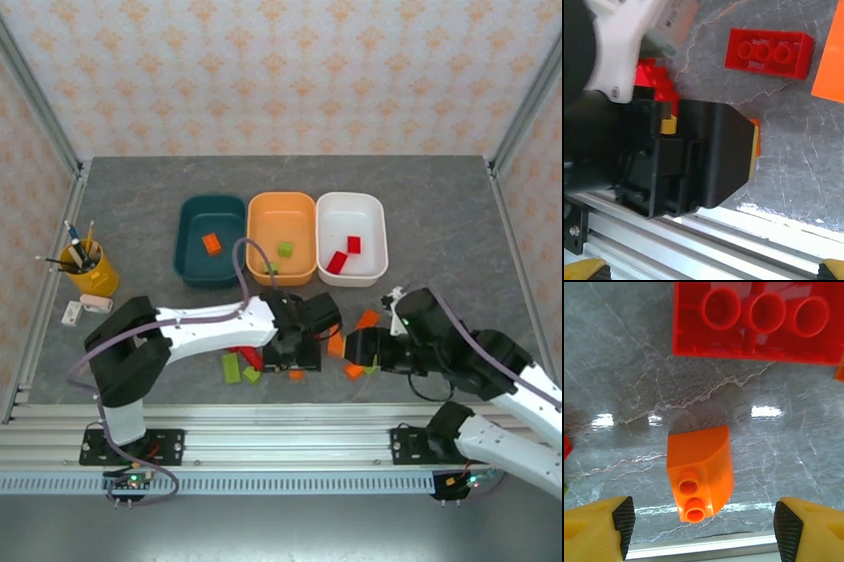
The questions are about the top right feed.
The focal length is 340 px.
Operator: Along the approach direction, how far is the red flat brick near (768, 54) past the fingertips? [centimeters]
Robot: About 19.8 cm
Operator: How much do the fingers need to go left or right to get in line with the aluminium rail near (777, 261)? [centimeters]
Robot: Right 5.5 cm
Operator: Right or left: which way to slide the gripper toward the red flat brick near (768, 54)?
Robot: Right
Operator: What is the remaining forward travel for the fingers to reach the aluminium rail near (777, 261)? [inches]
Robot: About 5.7 in
